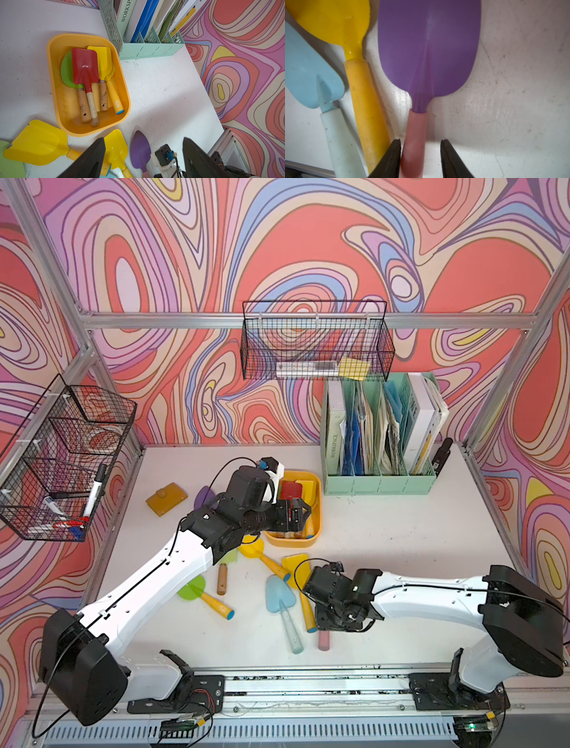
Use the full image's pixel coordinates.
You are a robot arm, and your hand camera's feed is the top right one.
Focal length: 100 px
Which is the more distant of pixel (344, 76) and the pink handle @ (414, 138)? Pixel (344, 76)
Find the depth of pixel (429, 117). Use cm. 10.0 cm
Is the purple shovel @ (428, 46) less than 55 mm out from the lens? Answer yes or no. No
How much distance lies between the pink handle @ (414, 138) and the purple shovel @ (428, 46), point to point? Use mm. 69 mm
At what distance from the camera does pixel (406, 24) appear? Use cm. 7.3 cm
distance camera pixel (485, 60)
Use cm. 7.6 cm
